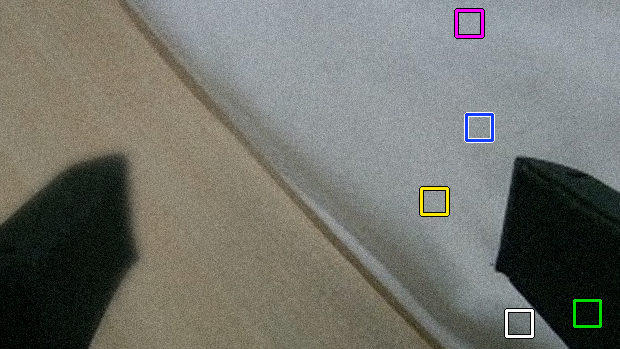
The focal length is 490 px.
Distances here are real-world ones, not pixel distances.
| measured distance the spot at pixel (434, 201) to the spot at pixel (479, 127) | 3.0 centimeters |
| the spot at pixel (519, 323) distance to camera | 12.7 centimeters |
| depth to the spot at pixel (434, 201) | 14.4 centimeters |
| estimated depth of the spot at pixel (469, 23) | 17.5 centimeters |
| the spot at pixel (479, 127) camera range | 15.5 centimeters |
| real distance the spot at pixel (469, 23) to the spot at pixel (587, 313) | 12.1 centimeters |
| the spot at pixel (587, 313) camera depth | 8.2 centimeters |
